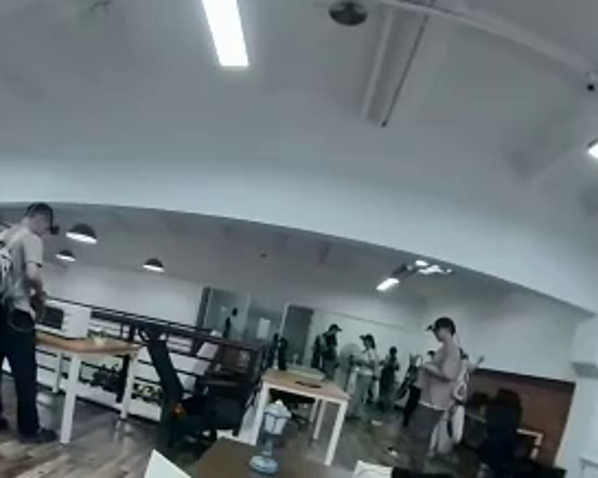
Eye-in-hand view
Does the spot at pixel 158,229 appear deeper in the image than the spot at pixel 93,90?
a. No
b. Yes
b.
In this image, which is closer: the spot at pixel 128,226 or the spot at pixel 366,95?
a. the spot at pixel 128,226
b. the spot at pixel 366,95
b.
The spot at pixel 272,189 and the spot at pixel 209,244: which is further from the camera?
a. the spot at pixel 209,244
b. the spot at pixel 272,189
a.
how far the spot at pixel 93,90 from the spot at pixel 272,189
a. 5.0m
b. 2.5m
b.
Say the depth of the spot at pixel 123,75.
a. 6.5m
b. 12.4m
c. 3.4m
c.
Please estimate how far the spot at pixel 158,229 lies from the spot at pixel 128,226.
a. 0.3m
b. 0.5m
b.
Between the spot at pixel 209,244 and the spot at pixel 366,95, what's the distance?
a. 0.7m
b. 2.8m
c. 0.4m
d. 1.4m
b.
